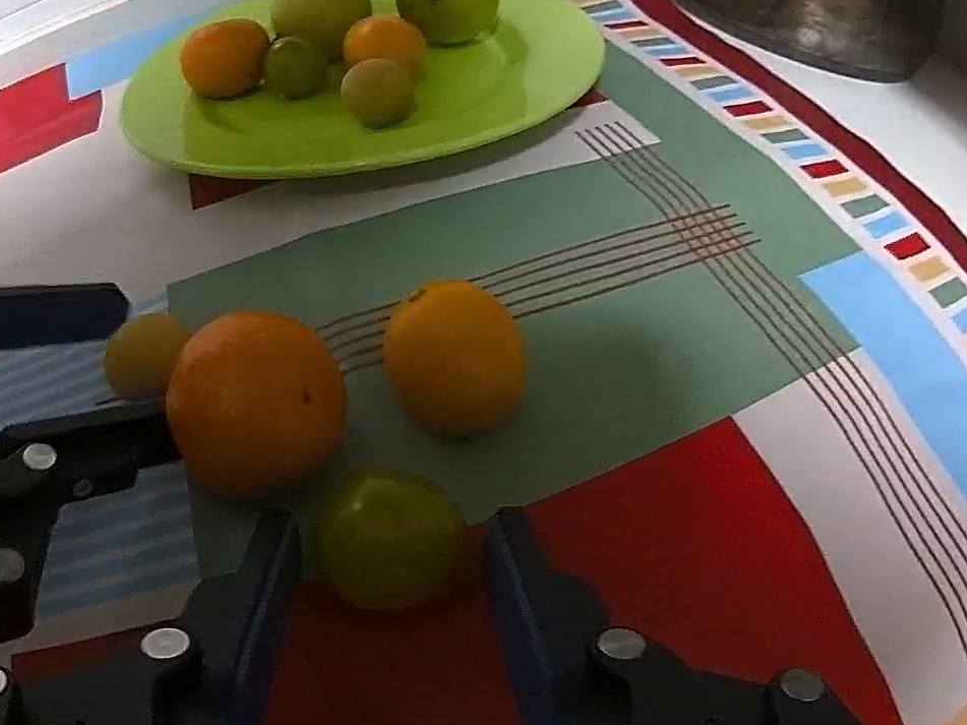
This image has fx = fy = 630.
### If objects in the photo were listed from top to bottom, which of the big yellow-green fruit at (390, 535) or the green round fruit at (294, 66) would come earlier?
The green round fruit

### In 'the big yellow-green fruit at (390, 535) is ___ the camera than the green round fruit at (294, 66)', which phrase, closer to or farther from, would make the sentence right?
Closer to

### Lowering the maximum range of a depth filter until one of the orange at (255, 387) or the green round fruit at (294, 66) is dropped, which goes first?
The green round fruit

